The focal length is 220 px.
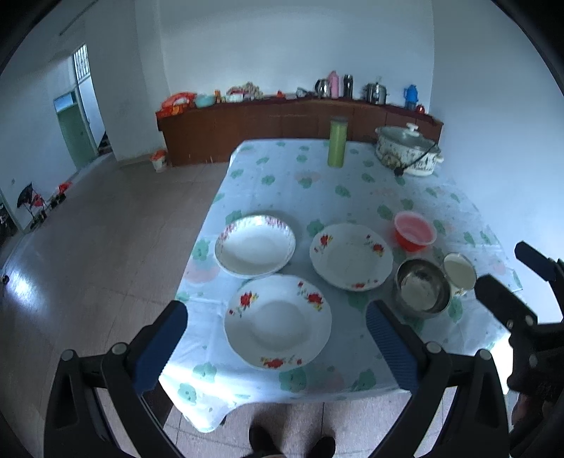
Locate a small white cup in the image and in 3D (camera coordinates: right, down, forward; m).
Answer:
(457,271), at (0.440, 0.075, 0.382)

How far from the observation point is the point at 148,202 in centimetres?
215.5

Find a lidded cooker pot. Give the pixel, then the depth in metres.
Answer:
[406,147], 0.624 metres

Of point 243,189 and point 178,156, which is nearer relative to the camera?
point 243,189

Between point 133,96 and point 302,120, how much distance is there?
2654mm

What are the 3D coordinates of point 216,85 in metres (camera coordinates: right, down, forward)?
(-0.776, -2.037, 2.218)

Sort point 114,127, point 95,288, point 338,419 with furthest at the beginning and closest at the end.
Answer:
1. point 114,127
2. point 95,288
3. point 338,419

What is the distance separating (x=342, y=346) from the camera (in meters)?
0.320

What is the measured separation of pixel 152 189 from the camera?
92.29 inches

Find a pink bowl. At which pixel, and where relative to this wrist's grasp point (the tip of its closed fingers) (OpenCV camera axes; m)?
(413,231), offset (0.357, -0.060, 0.348)

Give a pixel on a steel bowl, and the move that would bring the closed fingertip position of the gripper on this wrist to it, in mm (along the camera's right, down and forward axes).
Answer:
(422, 287), offset (286, 56, 213)

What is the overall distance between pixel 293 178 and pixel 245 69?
239.6cm

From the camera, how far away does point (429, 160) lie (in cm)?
62.3

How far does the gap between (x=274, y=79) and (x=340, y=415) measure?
10.436 ft

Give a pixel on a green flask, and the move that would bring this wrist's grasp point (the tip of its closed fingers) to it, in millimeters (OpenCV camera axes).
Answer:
[337,142], offset (209, -374, 534)

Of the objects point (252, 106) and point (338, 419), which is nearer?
point (338, 419)

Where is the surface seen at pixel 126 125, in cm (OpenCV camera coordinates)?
(-250.7, -193.3, 257.8)

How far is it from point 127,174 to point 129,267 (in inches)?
86.65

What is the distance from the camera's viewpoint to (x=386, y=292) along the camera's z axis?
0.383 metres

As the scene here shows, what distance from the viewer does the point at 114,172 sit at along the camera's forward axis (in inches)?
117.86

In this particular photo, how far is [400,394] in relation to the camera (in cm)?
80.9

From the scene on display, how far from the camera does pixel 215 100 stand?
2234 mm

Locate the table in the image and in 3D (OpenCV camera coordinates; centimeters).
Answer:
[317,182], at (13.0, -18.5, 66.0)
